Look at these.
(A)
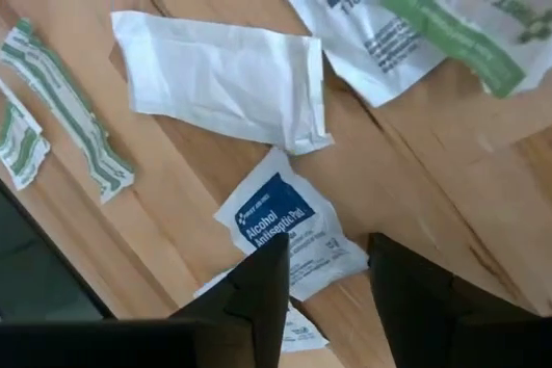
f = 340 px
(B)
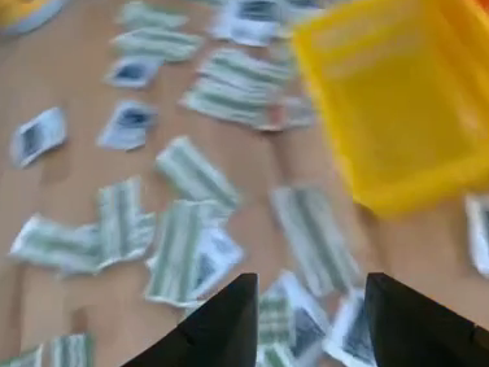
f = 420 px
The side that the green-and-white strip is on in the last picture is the right.
